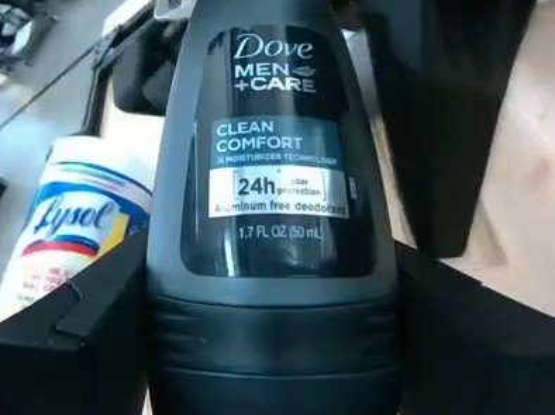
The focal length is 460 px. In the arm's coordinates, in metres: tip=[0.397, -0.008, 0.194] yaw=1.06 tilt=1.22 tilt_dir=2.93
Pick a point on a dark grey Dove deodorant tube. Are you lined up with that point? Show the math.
Dark grey Dove deodorant tube: at (266, 148)
Spot straight below the gripper: (260, 245)
Offset right in the picture ≈ 0.022 m
Offset up in the picture ≈ -0.005 m (as if seen from straight overhead; perspective puts the point's pixel above the landing spot)
Picture right, in the arm's axes = (cos(yaw), sin(yaw)) = (cos(1.06), sin(1.06)) = (0.489, 0.872)
Picture up, in the arm's axes = (-sin(yaw), cos(yaw)) = (-0.872, 0.489)
Move = offset right × picture right + offset up × picture up = 0.022 × (0.489, 0.872) + (-0.005) × (-0.872, 0.489) = (0.015, 0.017) m
Target = tip + move = (0.397, -0.008) + (0.015, 0.017) = (0.412, 0.009) m
Distance to move = √(0.015² + 0.017²) = 0.023 m
Lined up (within 0.02 m)? 0.023 ≥ 0.02, so no
